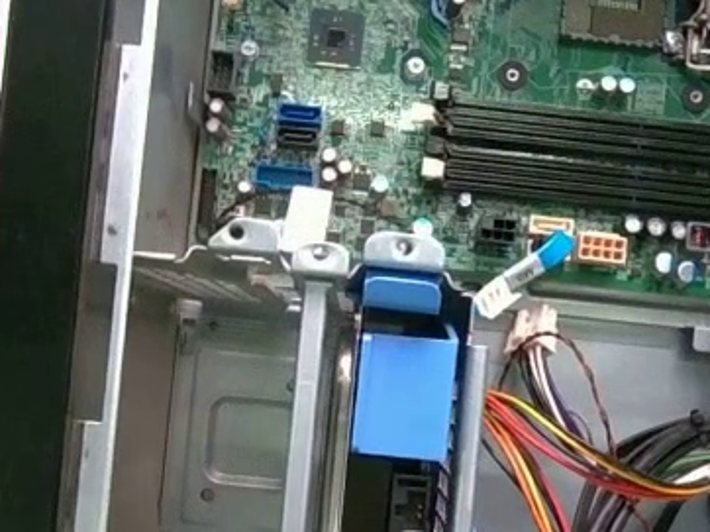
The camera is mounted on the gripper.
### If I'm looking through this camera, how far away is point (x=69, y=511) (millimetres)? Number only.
151

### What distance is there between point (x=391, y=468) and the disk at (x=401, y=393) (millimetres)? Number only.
18

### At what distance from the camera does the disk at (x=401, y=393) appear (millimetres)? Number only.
166

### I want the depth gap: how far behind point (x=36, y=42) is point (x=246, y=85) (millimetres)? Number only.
162

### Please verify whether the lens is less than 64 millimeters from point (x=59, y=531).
no

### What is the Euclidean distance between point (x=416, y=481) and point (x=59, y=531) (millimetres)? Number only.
75

